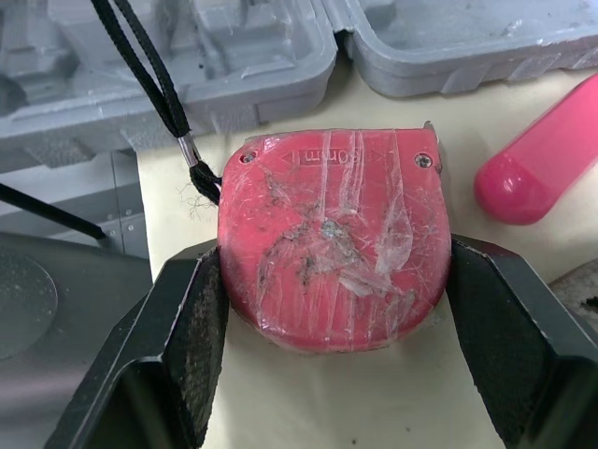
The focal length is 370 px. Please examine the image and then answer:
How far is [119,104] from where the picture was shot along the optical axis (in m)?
0.097

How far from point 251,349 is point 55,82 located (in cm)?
10.5

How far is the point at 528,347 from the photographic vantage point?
2.38 inches

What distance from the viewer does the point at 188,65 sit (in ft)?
0.391

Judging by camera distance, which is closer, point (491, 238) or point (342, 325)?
point (342, 325)

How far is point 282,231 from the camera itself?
8.7 cm

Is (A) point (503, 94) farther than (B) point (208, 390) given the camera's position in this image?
Yes

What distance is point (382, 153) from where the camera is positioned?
0.095 meters

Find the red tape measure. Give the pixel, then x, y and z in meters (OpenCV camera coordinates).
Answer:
[333, 233], at (0.007, 0.002, 0.086)

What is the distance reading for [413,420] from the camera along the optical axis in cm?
8.5

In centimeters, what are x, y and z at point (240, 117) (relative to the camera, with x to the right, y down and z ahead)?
(-1.8, -3.2, 11.0)

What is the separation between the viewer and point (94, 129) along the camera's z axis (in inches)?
3.85

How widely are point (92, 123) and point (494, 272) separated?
10.3cm

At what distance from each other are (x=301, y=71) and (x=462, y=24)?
0.073 metres

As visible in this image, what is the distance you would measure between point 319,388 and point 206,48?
0.360 ft

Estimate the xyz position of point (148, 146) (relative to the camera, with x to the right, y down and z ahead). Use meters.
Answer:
(-0.046, -0.024, 0.109)

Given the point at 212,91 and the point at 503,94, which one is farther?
the point at 503,94

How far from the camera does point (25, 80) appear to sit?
11.8cm
